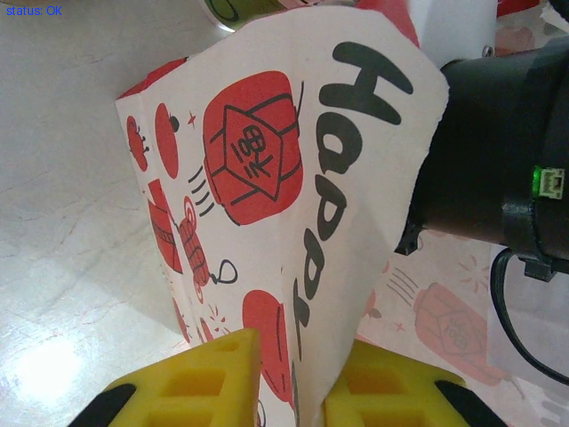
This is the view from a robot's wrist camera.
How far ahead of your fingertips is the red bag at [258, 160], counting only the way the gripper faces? 0.046 m
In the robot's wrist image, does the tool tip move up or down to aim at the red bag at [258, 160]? up
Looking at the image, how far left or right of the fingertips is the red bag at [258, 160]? left by 0.008 m
